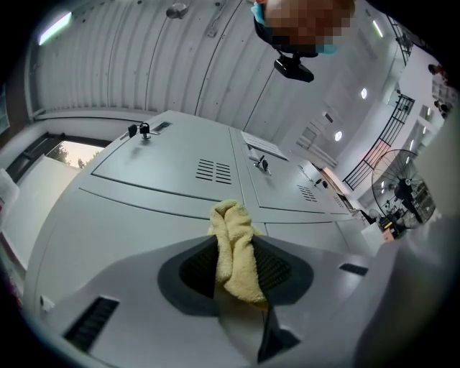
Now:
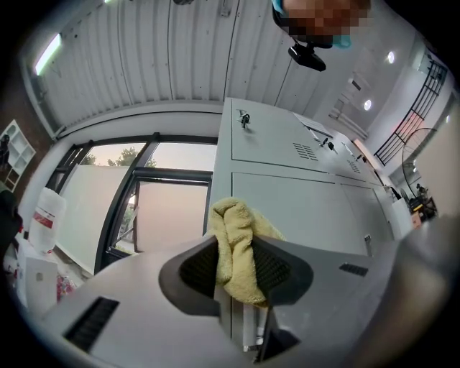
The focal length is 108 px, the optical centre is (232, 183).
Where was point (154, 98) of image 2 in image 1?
[129, 105]
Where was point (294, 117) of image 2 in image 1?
[238, 135]
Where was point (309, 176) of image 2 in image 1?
[185, 208]
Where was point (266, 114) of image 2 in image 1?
[196, 128]
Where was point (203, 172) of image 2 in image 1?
hidden
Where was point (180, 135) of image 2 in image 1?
hidden
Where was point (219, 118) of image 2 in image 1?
hidden
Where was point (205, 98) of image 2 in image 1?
hidden
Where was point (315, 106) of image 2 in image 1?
[283, 133]
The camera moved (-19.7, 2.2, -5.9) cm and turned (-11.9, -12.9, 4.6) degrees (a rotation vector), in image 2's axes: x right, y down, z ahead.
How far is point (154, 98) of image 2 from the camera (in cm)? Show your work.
Match in image 1: (129, 105)
Lens distortion: too large to triangulate
Depth by eye ≈ 109.9 cm
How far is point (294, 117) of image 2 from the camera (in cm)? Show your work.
Match in image 1: (238, 135)
Lens distortion: too large to triangulate
Depth by eye ≈ 42.8 cm
